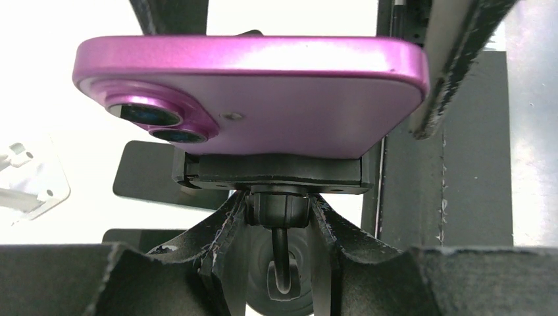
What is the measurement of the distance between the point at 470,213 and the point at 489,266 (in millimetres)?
310

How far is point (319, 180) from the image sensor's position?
100 millimetres

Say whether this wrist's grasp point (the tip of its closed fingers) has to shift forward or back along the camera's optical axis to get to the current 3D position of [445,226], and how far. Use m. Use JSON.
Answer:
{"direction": "forward", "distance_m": 0.140}

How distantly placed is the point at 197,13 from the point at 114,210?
30.6 cm

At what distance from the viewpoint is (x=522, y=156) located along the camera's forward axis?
0.299 meters

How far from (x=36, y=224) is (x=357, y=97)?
43.4 centimetres

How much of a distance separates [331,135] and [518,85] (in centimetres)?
35.9

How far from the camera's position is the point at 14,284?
0.107ft

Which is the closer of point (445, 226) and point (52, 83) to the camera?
point (445, 226)

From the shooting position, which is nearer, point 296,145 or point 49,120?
point 296,145

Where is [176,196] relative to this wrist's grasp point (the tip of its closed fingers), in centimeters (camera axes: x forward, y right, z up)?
(17.5, -11.9, -2.2)

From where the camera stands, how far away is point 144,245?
1.030 feet

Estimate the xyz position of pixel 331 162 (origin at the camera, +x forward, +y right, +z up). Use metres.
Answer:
(0.100, 0.017, -0.001)

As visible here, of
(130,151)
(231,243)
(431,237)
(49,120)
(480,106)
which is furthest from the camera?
(49,120)

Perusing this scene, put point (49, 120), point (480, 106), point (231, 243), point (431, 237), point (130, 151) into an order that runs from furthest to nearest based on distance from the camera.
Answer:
point (49, 120)
point (130, 151)
point (480, 106)
point (431, 237)
point (231, 243)

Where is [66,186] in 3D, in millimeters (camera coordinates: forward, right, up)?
(344, -263, -31)

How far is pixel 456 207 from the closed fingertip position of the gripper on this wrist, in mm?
232

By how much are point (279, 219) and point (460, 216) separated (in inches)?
10.42

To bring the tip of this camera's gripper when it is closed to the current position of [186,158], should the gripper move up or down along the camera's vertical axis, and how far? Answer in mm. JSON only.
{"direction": "up", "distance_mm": 19}

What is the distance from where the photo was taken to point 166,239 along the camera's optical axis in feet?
1.026

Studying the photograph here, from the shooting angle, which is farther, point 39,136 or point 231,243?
point 39,136

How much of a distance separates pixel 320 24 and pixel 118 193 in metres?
0.326

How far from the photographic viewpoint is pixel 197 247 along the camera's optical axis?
0.254ft

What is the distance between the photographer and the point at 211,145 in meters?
0.092

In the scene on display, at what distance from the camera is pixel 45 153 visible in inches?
14.13

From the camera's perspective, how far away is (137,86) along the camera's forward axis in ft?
0.177

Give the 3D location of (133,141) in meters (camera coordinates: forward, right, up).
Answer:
(0.352, -0.185, 0.025)
